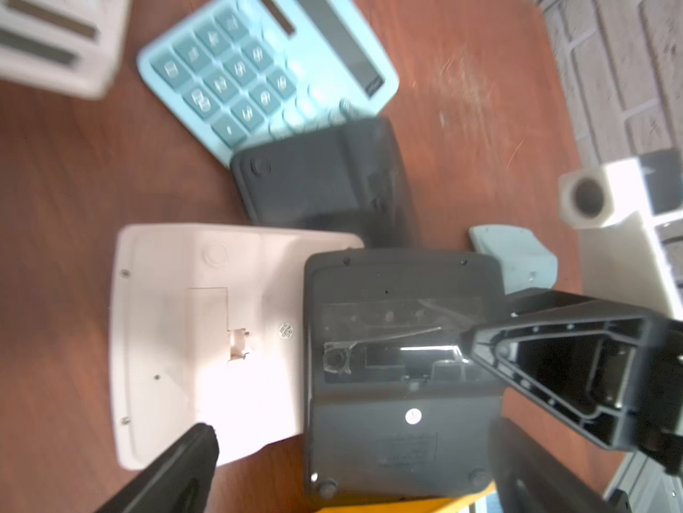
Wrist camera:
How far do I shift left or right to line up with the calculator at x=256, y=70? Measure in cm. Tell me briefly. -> 6.6 cm left, more or less.
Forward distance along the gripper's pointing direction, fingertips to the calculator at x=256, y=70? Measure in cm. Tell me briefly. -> The calculator at x=256, y=70: 16.6 cm.
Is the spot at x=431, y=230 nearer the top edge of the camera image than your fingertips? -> Yes.
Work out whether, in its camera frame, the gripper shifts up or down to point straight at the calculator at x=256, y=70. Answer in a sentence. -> That's a move up.
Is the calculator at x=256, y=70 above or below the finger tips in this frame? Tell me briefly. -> The calculator at x=256, y=70 appears above the finger tips in the frame.
